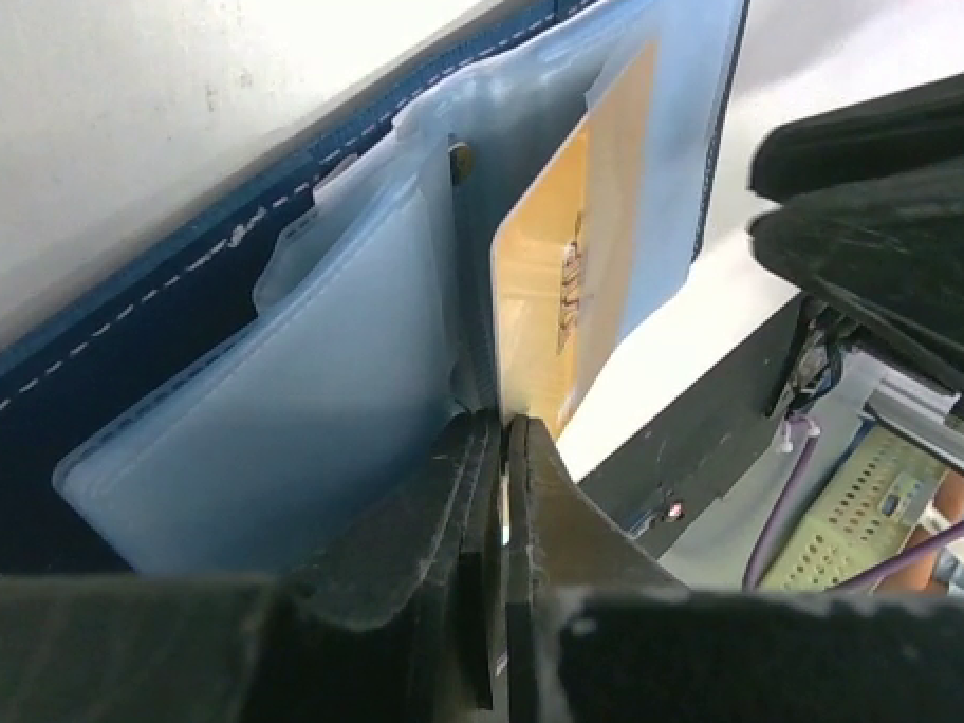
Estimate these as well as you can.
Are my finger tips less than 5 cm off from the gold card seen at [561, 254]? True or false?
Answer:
true
